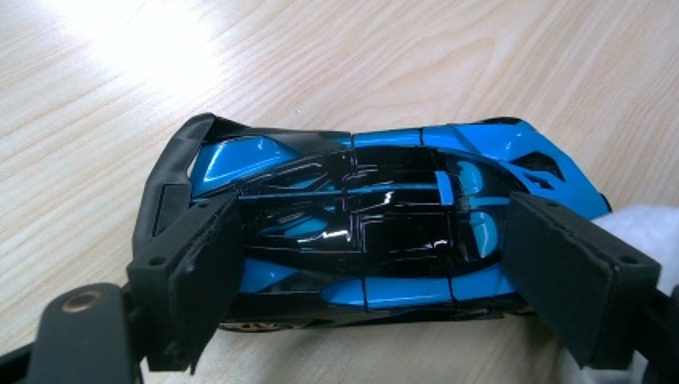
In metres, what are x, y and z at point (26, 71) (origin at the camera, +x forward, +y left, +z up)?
(0.179, 0.163, 0.063)

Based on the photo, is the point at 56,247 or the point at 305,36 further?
the point at 305,36

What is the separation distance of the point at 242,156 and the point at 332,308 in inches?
1.92

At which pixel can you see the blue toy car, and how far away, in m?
(377, 232), 0.094 m

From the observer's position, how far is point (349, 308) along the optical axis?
0.090m

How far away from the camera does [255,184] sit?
9.5 centimetres

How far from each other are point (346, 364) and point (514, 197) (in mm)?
73

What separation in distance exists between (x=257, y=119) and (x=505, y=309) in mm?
127

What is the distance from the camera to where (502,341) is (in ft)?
0.377

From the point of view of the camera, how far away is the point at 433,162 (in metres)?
0.114

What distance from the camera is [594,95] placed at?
0.554 ft

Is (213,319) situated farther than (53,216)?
No

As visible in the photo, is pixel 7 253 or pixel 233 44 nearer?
pixel 7 253

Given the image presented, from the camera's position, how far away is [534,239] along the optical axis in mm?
80

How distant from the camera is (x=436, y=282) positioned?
0.101m

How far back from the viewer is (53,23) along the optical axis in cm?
19.8

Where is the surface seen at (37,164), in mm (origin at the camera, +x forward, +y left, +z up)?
(151, 132, 12)
